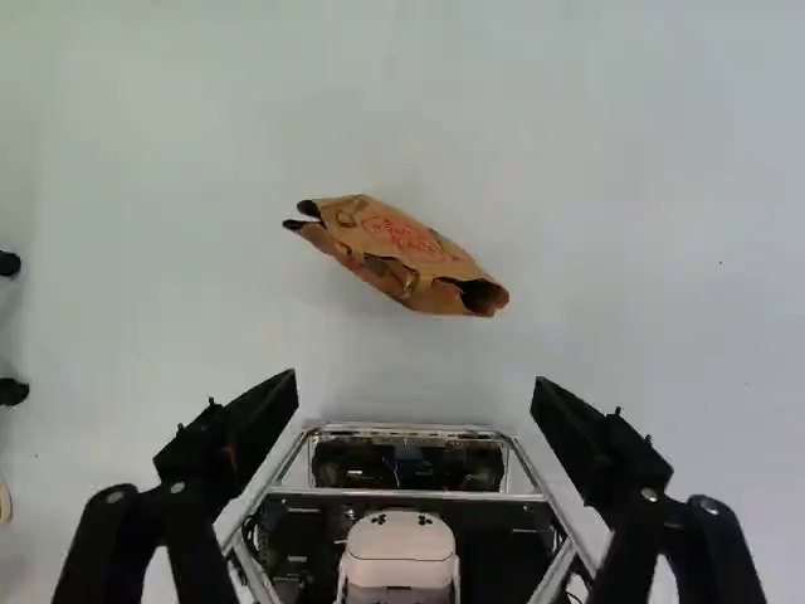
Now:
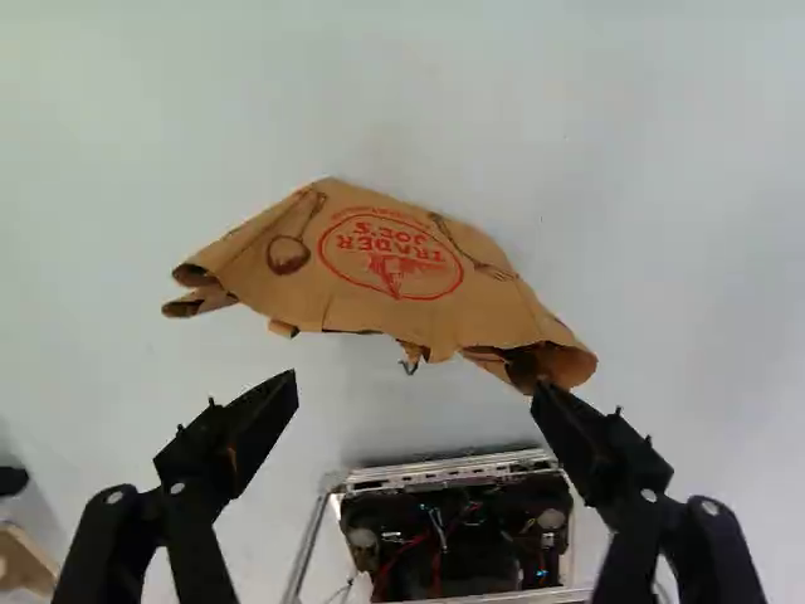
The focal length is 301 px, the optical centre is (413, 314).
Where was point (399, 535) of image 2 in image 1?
[361, 473]
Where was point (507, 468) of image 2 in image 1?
[456, 436]
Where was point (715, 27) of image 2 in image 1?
[616, 151]
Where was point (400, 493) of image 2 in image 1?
[367, 442]
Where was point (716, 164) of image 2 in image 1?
[613, 232]
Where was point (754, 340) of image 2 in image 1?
[644, 360]
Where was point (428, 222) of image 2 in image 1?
[426, 232]
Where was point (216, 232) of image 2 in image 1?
[281, 213]
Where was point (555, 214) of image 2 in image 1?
[509, 245]
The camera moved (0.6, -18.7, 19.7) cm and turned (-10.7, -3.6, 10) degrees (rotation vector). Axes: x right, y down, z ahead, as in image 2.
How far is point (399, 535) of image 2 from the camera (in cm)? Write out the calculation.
In image 1: (361, 473)
Lens distortion: small
Corrected for the turn = (361, 473) rotated by (10.7, 3.6, -10) degrees = (405, 411)
Shift in y = 411 - 535 = -124 px
Pixels from centre = 411 - 314 = 97 px
Depth = (focal length · move down - pixels from centre · move ahead) / shift = (301 · (-18.7) - 97 · 19.7) / (-124) = (-5628.7 - 1910.9) / (-124) = -7539.6 / (-124) = 60.8 cm
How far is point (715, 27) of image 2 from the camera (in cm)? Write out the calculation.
In image 1: (616, 151)
Lens distortion: too large to triangulate
Depth by eye ≈ 41.5 cm
